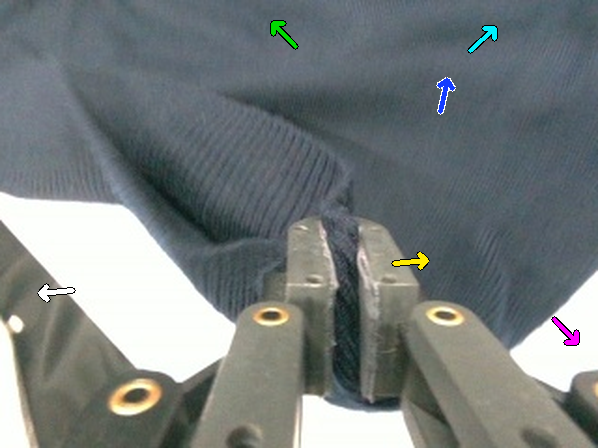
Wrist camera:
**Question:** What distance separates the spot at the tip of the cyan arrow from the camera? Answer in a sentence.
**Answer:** The range from the camera to the spot at the tip of the cyan arrow is 0.181 m.

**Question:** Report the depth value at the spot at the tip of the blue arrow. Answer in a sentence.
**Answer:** The spot at the tip of the blue arrow appears at a camera distance of 0.177 m.

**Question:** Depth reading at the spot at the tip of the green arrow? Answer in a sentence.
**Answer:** From where the picture was taken, the spot at the tip of the green arrow is about 0.224 m away.

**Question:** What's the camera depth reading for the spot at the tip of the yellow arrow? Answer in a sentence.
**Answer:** The spot at the tip of the yellow arrow has a depth from the camera of 0.146 m.

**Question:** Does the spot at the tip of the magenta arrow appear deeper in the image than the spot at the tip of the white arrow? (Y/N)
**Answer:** N

